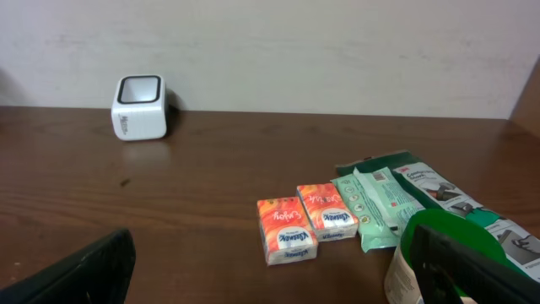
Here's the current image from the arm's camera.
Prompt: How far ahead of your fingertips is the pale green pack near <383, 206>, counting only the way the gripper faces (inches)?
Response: About 7.7 inches along the axis.

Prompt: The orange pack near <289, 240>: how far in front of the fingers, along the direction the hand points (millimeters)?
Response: Close to 142 millimeters.

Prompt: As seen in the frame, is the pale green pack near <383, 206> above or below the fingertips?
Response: The pale green pack near <383, 206> appears above the fingertips in the frame.

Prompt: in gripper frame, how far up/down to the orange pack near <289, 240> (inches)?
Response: The gripper's vertical error to the orange pack near <289, 240>, expressed in its own frame, is 4.9 inches down.

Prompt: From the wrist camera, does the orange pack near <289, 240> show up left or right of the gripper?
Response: Right.

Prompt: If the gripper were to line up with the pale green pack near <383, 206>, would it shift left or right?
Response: Right, that's it.

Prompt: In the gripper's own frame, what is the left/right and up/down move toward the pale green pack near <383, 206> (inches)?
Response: Shift 5.4 inches to the right and 4.9 inches down.

